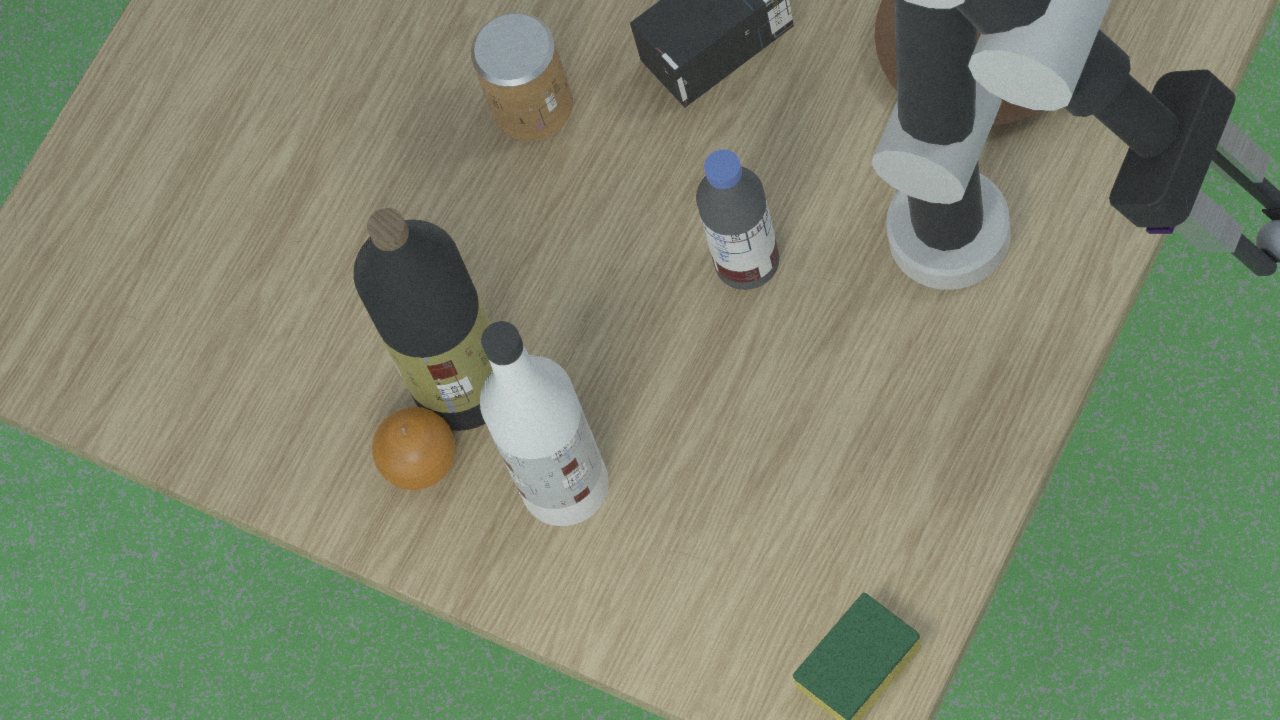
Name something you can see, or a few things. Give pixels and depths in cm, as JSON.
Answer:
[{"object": "can", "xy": [522, 76], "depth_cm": 274.7}, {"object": "sponge", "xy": [857, 660], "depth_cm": 256.9}]

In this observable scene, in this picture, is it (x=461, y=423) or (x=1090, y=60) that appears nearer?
(x=1090, y=60)

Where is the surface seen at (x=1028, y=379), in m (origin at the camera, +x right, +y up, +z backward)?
(0.329, -0.016, -2.682)

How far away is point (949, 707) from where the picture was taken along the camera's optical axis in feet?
10.914

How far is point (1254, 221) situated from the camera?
137.95 inches

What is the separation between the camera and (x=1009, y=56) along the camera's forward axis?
7.546ft

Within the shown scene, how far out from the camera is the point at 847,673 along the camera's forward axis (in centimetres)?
256.6

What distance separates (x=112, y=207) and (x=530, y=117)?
0.398m

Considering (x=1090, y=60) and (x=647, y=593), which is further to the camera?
(x=647, y=593)

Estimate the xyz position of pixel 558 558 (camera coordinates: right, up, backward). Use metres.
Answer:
(-0.069, -0.168, -2.677)

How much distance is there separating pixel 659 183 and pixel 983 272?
305mm

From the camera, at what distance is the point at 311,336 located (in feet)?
9.177

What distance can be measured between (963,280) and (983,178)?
0.092m

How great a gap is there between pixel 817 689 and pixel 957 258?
0.399m

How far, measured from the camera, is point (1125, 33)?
280.4 cm

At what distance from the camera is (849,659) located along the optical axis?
8.433ft

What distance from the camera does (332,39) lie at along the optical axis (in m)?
2.920
